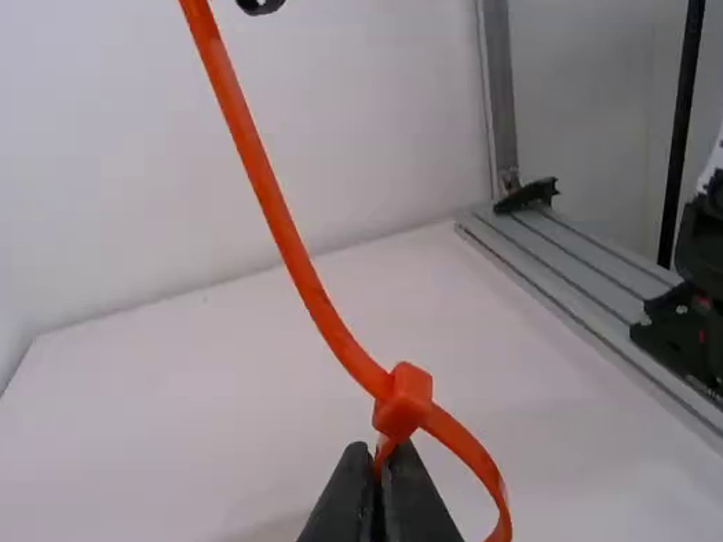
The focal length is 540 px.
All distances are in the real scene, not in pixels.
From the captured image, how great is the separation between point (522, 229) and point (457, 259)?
0.102 meters

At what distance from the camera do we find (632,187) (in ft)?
3.258

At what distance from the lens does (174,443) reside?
544 millimetres

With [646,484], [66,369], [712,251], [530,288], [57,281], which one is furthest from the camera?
[57,281]

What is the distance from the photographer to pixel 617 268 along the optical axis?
1.996 ft

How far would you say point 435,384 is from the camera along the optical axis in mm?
549

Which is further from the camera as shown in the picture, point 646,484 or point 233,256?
point 233,256

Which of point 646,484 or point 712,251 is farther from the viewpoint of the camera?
point 646,484

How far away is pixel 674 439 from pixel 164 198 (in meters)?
0.709

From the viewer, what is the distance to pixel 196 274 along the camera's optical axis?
0.867 meters

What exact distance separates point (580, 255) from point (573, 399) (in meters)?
0.227

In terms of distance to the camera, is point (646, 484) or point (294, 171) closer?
point (646, 484)

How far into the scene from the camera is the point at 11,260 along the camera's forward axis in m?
0.786

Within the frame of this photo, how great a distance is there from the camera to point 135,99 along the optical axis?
2.429ft

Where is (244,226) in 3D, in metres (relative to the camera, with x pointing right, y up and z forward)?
(-0.184, 0.071, 0.853)

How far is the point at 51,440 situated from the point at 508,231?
619mm

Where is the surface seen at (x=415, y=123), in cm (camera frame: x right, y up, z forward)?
(8.6, 23.5, 85.1)

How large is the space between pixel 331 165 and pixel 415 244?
18.3 cm

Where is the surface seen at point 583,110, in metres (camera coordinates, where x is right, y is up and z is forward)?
(0.377, 0.273, 0.898)

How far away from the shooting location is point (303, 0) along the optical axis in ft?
2.431

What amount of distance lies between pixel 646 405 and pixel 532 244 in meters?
0.290

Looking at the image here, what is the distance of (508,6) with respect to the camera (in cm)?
78.8

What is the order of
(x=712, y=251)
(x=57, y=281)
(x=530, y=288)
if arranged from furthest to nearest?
(x=57, y=281) → (x=530, y=288) → (x=712, y=251)
